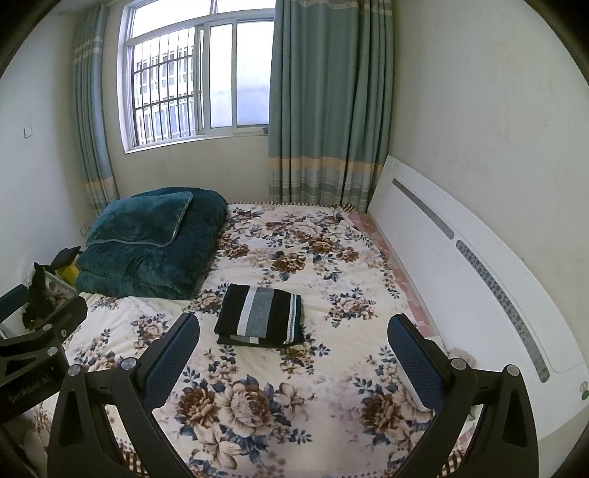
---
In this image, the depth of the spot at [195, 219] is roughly 40 in.
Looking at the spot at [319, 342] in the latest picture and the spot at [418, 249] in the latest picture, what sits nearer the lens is the spot at [319, 342] in the latest picture.
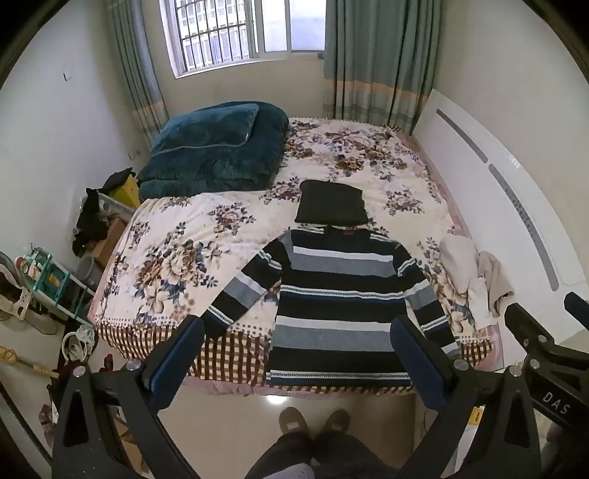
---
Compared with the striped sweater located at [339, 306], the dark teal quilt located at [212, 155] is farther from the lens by 12 in.
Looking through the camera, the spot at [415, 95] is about 47 in away.
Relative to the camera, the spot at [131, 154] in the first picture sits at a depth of 55 in.
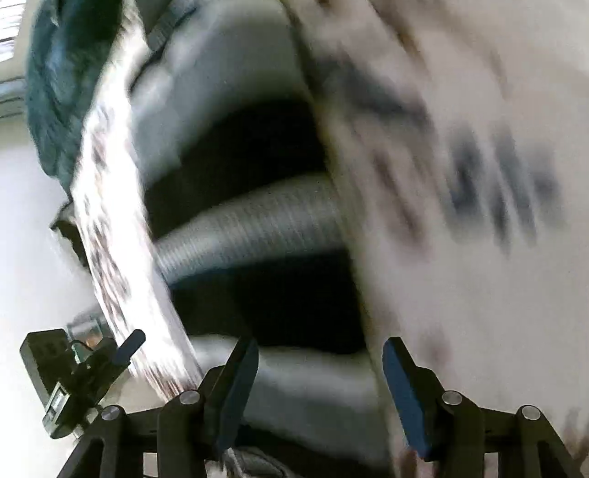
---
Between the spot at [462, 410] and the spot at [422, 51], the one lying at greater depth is the spot at [422, 51].
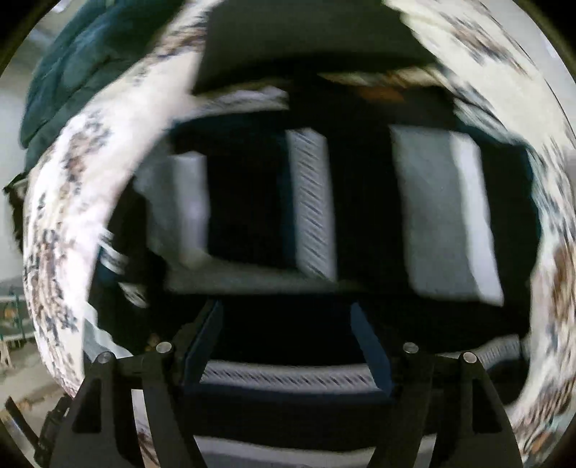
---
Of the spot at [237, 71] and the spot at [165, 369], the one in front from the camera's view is the spot at [165, 369].
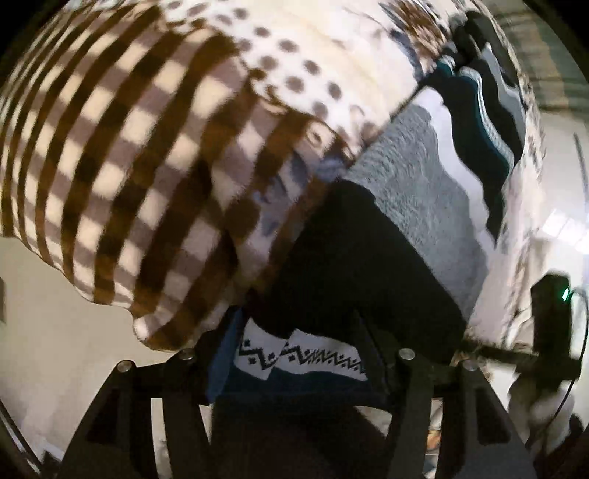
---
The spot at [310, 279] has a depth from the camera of 4 in.
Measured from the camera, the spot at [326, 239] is 4 in away.
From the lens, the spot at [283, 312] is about 5 in away.
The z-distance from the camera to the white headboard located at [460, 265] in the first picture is 27 in.
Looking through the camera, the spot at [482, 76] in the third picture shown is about 3 in away.
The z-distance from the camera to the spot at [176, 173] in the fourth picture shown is 7 in.
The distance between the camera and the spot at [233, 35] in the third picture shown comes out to 6 in.
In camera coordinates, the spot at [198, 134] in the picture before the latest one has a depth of 7 in.
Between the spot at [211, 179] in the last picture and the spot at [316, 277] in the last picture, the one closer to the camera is the spot at [211, 179] in the last picture.
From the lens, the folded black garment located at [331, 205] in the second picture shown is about 35 in away.
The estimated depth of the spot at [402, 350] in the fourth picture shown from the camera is 3 in.
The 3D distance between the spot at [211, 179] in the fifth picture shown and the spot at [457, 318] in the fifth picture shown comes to 9 in.
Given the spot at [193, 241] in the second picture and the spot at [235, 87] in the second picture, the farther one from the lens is the spot at [235, 87] in the second picture.
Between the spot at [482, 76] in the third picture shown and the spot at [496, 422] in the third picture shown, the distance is 5 in.
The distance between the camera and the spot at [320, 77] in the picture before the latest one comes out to 7 in.
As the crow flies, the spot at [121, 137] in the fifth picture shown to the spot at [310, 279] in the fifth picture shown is 4 in.
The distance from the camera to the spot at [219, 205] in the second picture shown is 38 in.
